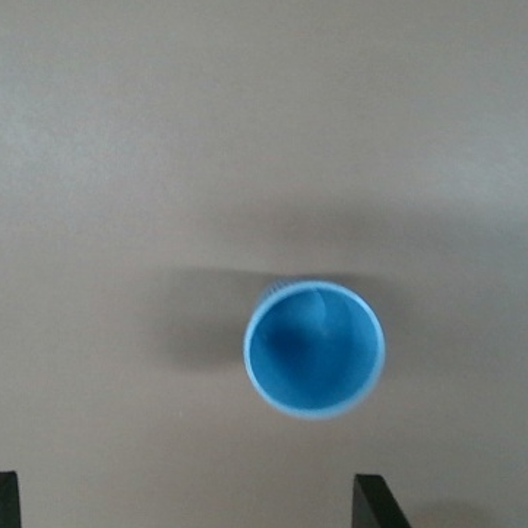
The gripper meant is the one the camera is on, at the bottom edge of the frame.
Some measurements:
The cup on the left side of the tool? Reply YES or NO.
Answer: NO
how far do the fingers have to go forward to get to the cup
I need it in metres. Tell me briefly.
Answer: 0.266 m more.
